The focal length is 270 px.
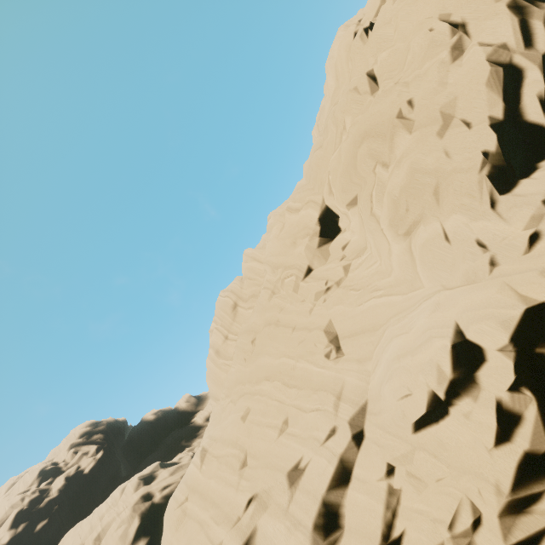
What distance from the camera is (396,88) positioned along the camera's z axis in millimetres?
11875

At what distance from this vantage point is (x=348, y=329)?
1448 cm

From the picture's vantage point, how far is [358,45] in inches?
583

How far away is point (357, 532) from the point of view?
904 cm

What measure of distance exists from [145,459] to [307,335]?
73.9 metres

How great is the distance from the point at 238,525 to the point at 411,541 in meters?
6.21

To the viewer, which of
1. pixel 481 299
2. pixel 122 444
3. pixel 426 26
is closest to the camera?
pixel 481 299

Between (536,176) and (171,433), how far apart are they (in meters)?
89.8

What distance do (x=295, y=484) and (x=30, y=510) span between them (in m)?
74.8

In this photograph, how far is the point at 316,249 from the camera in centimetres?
1825

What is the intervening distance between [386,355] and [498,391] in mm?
3396

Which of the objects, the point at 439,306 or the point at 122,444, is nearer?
the point at 439,306

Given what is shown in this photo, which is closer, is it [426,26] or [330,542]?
[330,542]

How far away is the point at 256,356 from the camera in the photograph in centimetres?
1906

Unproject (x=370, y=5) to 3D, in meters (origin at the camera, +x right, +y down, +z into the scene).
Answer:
(5.90, -16.03, 16.36)

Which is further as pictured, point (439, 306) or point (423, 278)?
point (423, 278)

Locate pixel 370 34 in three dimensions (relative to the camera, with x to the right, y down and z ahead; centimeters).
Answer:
(520, -1258, 1440)

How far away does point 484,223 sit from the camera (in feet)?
29.9

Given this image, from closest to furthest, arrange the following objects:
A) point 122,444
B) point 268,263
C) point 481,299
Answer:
1. point 481,299
2. point 268,263
3. point 122,444

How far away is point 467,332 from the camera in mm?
8195

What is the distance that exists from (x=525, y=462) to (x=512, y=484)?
0.71 metres

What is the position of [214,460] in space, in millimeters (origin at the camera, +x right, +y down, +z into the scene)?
(-3075, 9900, 14367)

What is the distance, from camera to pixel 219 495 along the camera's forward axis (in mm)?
12141
